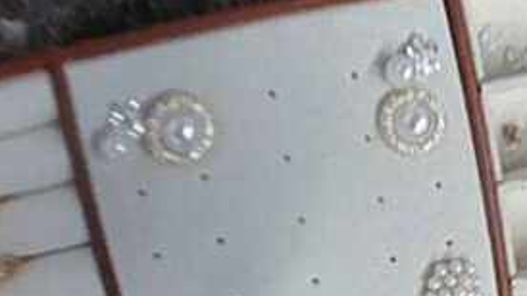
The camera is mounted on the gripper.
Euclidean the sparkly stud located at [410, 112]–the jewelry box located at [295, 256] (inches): 1.6
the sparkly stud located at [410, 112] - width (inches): 0.6
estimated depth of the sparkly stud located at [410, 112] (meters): 0.147
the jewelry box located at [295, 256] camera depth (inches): 5.8
